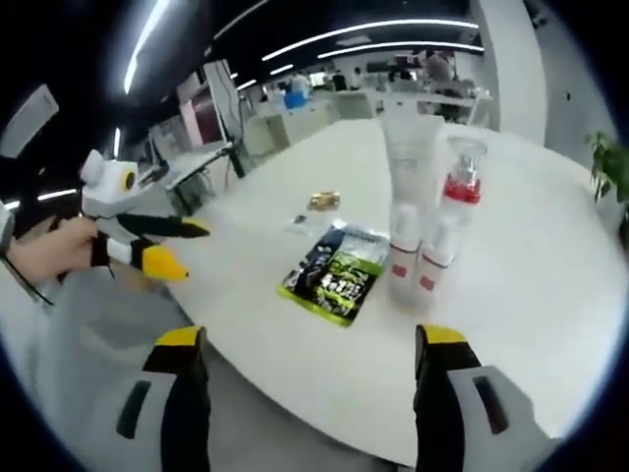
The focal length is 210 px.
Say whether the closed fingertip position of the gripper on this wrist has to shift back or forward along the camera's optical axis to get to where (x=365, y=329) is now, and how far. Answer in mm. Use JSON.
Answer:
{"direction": "forward", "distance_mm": 81}

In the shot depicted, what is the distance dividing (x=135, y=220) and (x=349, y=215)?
34.7 cm

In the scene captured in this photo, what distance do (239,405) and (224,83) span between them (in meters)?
0.828

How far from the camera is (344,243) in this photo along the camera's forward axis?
31.5 centimetres

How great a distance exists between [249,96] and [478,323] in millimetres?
5515

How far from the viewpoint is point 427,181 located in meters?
0.169

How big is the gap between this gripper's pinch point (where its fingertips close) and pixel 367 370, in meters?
0.101

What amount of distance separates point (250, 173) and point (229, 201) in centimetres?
19.5

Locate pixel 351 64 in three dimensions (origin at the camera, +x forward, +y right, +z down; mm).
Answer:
(3383, 905, -3860)

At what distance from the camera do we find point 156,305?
0.316m

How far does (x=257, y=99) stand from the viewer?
404.8 cm

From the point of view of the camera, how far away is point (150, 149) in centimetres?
105.5

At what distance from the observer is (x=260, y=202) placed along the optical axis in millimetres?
512

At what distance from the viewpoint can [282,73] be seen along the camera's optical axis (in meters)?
3.861

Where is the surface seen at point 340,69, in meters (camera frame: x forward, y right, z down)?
(3.562, 0.679, -3.830)

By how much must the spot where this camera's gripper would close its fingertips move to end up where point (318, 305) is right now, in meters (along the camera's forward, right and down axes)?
(0.121, -0.001, 0.028)

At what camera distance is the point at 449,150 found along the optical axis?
0.459 ft

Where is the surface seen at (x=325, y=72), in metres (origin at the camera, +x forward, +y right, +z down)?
(3.715, 0.351, -3.847)

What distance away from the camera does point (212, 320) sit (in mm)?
269

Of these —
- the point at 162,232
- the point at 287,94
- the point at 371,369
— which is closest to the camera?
the point at 371,369

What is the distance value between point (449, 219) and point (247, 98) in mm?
5324

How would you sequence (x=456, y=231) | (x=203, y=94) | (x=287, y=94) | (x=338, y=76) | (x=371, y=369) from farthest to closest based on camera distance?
(x=338, y=76), (x=287, y=94), (x=203, y=94), (x=371, y=369), (x=456, y=231)

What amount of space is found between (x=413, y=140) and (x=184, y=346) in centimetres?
21.9

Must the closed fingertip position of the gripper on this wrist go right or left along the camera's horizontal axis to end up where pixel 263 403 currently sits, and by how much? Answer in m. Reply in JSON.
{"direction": "left", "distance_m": 0.061}

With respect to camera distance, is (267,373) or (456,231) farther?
(267,373)

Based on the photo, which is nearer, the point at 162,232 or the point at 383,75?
the point at 162,232

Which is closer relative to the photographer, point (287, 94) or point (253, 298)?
point (253, 298)
